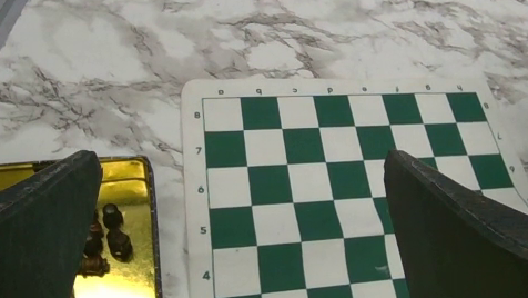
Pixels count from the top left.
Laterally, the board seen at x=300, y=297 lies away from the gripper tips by 1.4 inches right.
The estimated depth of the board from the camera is 15.0 inches.
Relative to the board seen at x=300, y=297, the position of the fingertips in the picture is higher.
